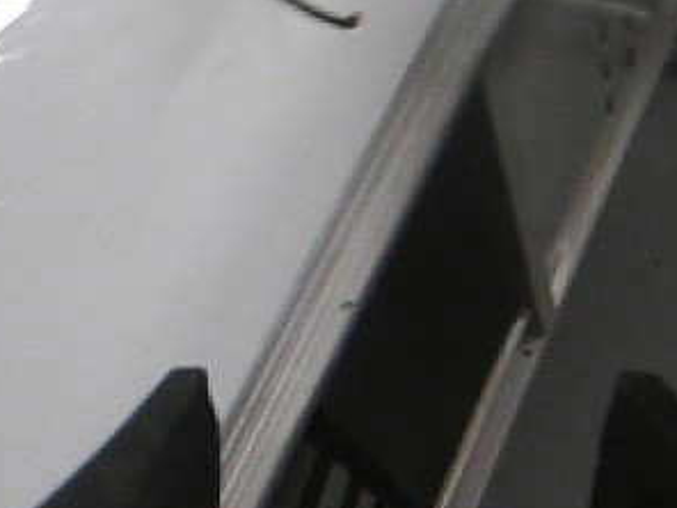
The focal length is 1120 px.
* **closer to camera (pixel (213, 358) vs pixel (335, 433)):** pixel (213, 358)
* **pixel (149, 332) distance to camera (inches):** 11
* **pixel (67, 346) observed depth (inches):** 10
